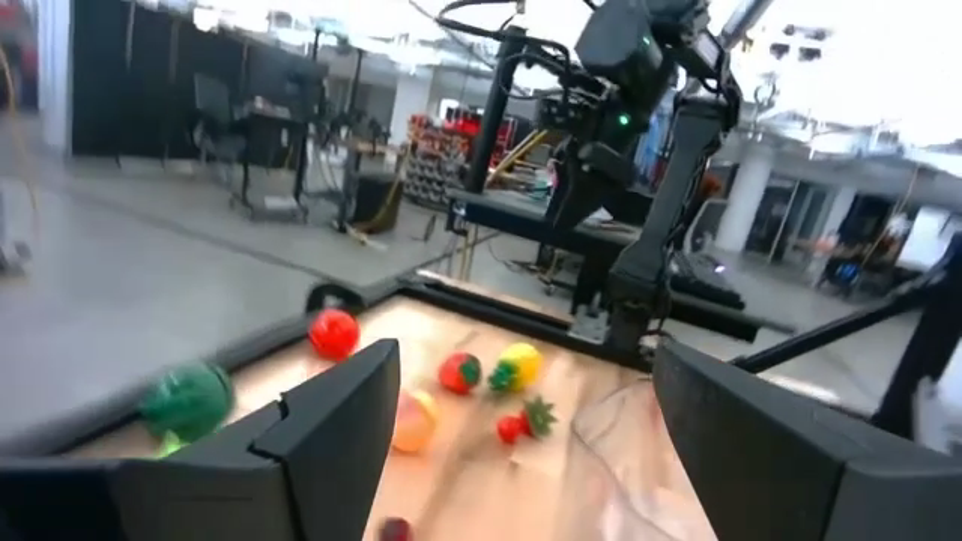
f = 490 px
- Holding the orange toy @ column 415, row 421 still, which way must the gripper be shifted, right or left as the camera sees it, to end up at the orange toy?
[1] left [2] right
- [1]
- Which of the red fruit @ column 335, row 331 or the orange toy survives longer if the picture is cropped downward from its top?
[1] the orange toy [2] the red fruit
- [1]
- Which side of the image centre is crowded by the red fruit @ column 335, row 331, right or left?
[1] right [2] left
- [2]
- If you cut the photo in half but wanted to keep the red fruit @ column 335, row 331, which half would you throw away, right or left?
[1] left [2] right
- [2]
